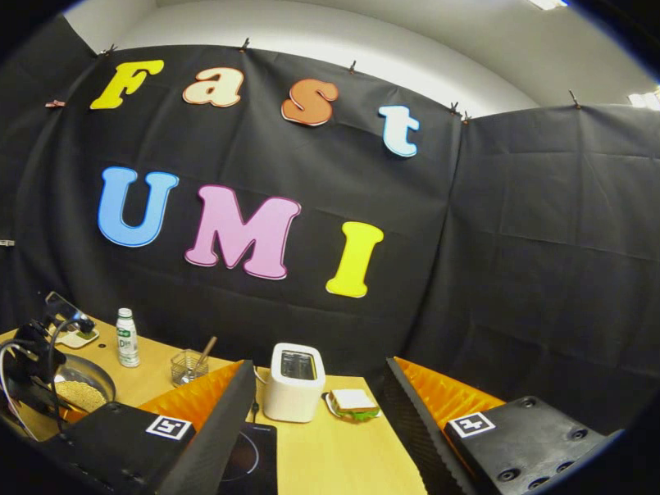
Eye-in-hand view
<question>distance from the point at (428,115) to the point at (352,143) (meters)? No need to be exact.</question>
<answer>~0.52 m</answer>
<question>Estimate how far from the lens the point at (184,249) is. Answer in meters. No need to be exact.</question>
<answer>~0.86 m</answer>
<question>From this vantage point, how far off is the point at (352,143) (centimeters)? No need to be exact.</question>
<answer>~101 cm</answer>
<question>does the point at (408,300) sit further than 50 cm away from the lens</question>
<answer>yes</answer>
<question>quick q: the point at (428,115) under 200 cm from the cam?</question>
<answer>yes</answer>
